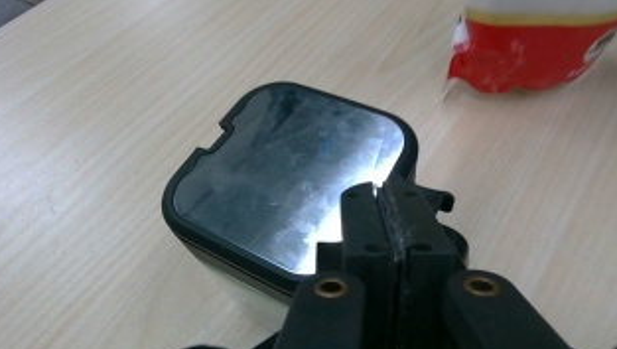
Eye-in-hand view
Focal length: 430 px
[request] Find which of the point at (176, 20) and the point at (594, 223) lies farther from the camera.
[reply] The point at (176, 20)
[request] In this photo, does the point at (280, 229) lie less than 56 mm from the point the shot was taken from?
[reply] No
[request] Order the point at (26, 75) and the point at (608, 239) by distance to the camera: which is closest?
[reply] The point at (608, 239)
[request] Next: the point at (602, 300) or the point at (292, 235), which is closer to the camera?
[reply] The point at (292, 235)
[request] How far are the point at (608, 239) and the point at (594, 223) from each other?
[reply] 10 mm
